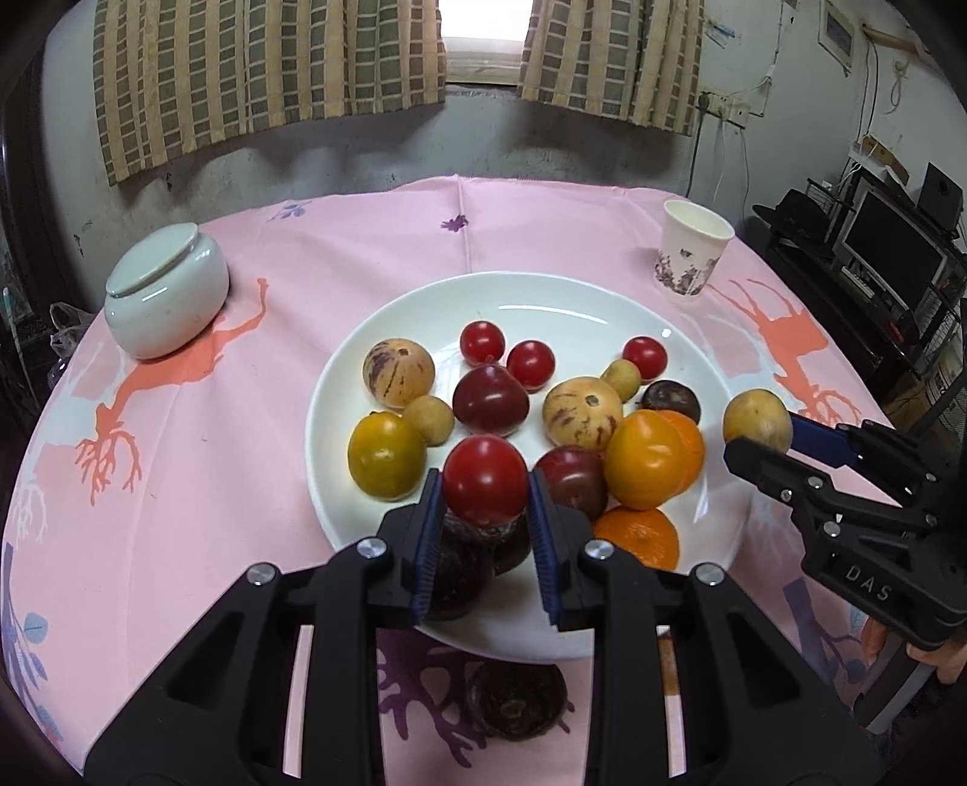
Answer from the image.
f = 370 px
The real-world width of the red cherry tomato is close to 0.025m.
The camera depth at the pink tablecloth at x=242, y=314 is 0.278m.
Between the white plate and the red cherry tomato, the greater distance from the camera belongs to the white plate.
